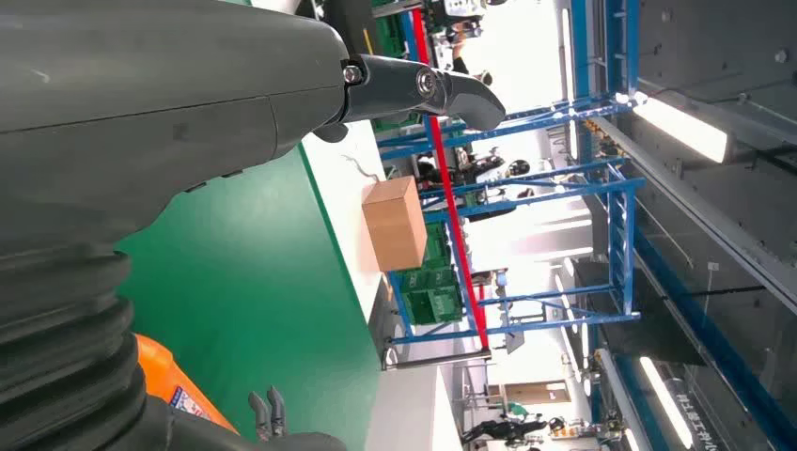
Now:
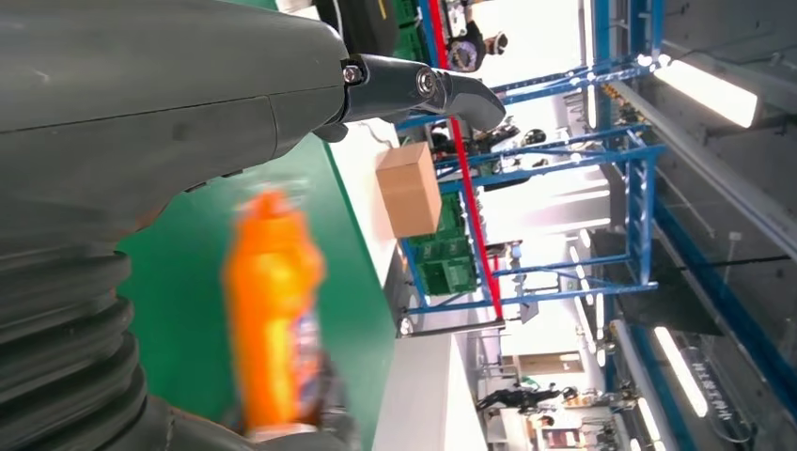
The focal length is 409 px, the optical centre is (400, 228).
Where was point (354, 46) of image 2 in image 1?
hidden
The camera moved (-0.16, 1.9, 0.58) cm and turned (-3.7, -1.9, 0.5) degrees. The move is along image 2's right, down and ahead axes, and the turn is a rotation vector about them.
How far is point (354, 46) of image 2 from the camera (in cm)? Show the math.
Same point in image 1: hidden, so can't triangulate
Depth by eye ≈ 89.1 cm
